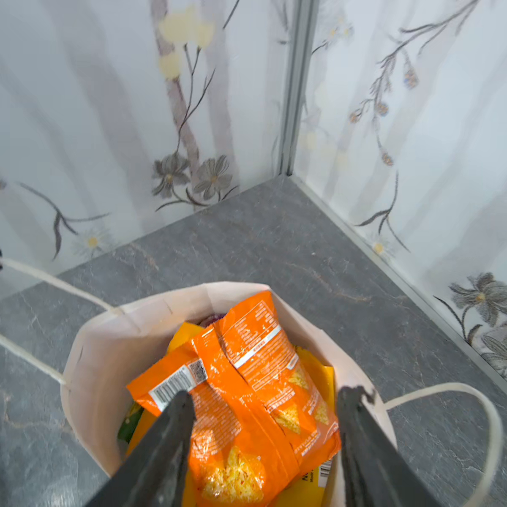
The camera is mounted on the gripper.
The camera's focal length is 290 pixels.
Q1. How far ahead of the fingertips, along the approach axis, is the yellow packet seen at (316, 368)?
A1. 0.116 m

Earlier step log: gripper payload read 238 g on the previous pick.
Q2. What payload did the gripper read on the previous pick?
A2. It read 238 g.

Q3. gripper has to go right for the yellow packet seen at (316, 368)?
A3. Yes

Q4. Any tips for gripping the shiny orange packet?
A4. Grip gently, avoid crushing the contents

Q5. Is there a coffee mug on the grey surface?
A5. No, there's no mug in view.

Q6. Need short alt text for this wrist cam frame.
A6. Gripper over a bag of snack packets

